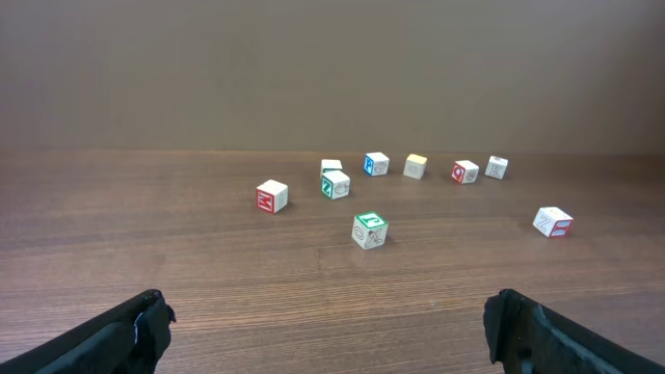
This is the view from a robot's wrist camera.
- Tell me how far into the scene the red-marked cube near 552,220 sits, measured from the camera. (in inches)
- 17.6 inches
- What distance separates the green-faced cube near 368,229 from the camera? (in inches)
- 15.2 inches
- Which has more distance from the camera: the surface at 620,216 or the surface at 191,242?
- the surface at 620,216
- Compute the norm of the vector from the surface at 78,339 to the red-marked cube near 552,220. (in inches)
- 20.2 inches
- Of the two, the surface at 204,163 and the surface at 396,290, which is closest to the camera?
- the surface at 396,290
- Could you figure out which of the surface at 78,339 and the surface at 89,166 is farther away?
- the surface at 89,166
